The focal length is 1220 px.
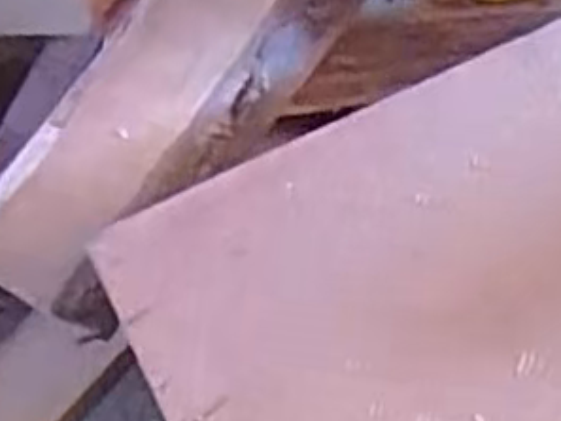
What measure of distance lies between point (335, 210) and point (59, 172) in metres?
0.173

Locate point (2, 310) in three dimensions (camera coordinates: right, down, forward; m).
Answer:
(-0.244, 0.088, 1.134)

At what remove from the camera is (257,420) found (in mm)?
624

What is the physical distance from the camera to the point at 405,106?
68.2cm

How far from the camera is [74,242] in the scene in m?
0.735

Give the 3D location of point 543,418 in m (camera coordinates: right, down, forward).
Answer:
(0.135, 0.107, 0.622)

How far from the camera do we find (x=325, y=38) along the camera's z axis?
31.66 inches

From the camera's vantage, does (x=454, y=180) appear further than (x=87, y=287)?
No

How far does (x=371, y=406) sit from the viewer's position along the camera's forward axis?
629 mm

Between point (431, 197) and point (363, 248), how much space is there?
0.048 m

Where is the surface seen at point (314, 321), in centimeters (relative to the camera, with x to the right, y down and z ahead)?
(1.8, 5.9, 64.8)

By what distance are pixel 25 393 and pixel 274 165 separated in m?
0.296

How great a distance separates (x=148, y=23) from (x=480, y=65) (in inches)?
8.37

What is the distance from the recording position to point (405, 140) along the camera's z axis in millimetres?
673

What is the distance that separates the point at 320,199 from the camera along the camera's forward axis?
0.667m

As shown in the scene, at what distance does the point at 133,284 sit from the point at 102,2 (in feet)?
0.944

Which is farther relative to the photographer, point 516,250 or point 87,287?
point 87,287

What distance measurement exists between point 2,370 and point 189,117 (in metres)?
0.234

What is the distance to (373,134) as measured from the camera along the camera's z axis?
67.6cm

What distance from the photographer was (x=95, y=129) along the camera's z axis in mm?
766
